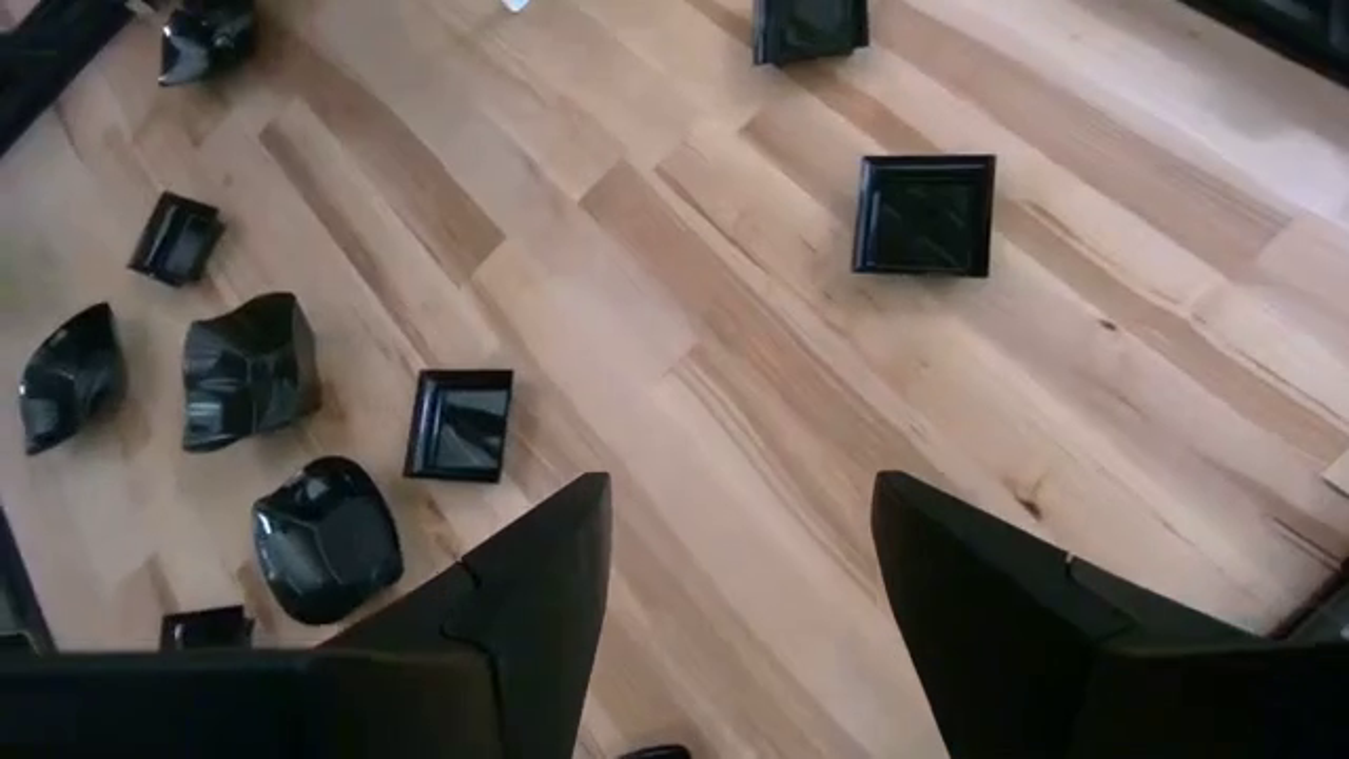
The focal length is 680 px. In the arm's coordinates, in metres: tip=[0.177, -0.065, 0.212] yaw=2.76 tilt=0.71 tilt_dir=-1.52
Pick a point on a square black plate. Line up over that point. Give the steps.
Square black plate: pixel (924, 207)
Where the gripper would land: (877, 543)
Offset right in the image ≈ 0.035 m
Offset up in the image ≈ 0.158 m
Image right, in the arm's axes = (cos(yaw), sin(yaw)) = (cos(2.76), sin(2.76)) = (-0.928, 0.372)
Image up, in the arm's axes = (-sin(yaw), cos(yaw)) = (-0.372, -0.928)
Move = offset right × image right + offset up × image up = 0.035 × (-0.928, 0.372) + 0.158 × (-0.372, -0.928) = (-0.091, -0.134) m
Goal = tip + move = (0.177, -0.065) + (-0.091, -0.134) = (0.086, -0.199) m
Length of the move = √((-0.091)² + (-0.134)²) = 0.162 m
Lined up to begin with (within 0.02 m)? 0.162 ≥ 0.02, so no
